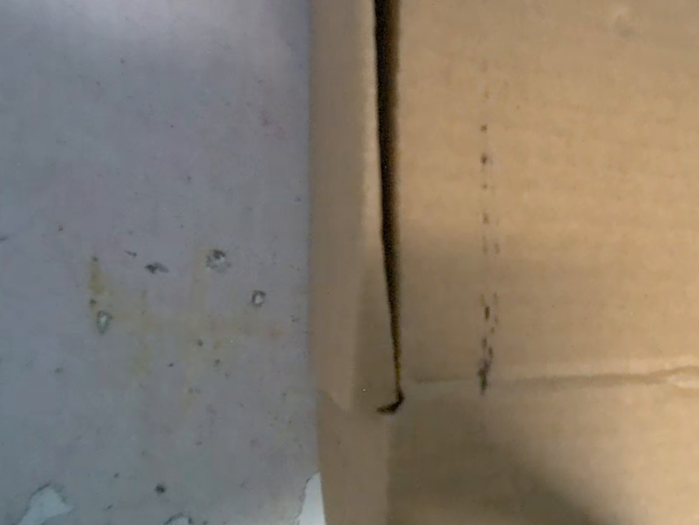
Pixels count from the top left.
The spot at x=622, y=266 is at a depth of 8.4 cm.
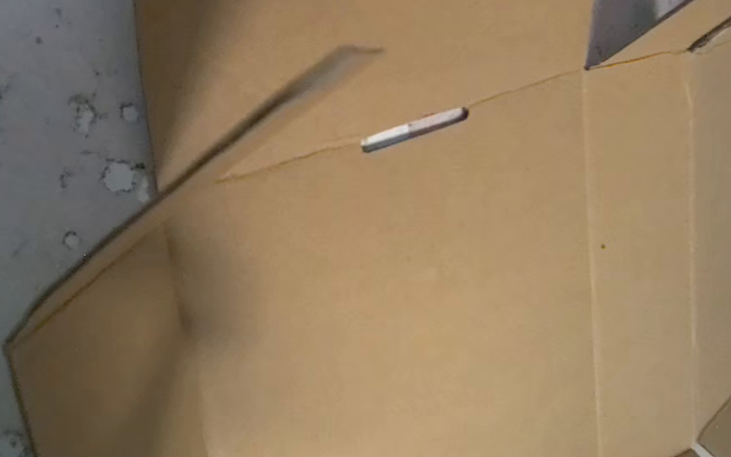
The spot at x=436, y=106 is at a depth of 16.1 cm.
